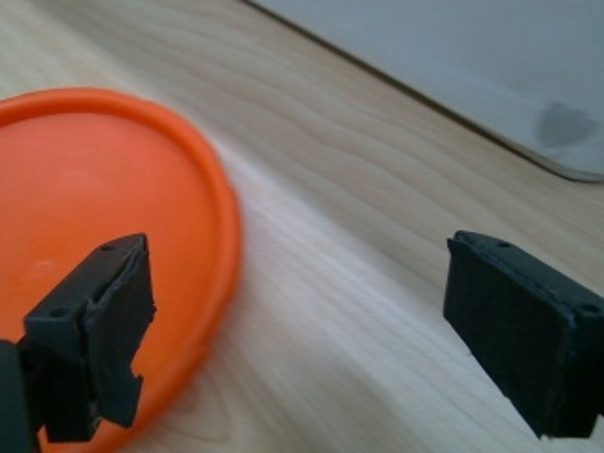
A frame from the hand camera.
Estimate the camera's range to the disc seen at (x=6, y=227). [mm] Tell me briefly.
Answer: Roughly 154 mm from the viewpoint.
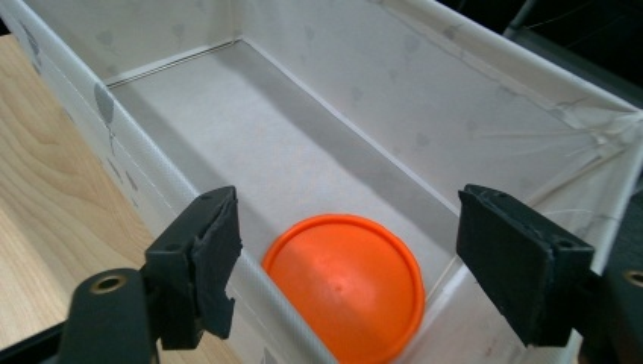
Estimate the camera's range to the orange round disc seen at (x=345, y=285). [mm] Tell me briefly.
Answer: Roughly 312 mm from the viewpoint.
